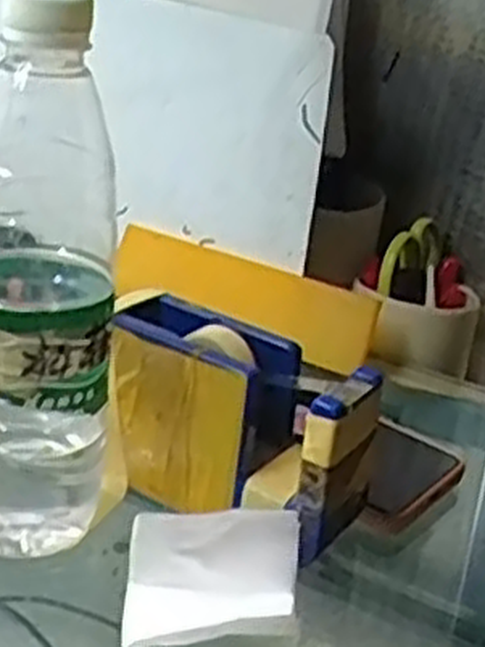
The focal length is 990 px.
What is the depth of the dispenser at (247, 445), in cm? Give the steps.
Endpoints: (111, 386), (369, 480)
Real span ≈ 12.6 cm
Apparent span = √((369 − 111)² + (480 − 386)²) = 275 px
Depth = focal length × real span / apparent span = 990 × 12.6 / 275 = 45.4 cm
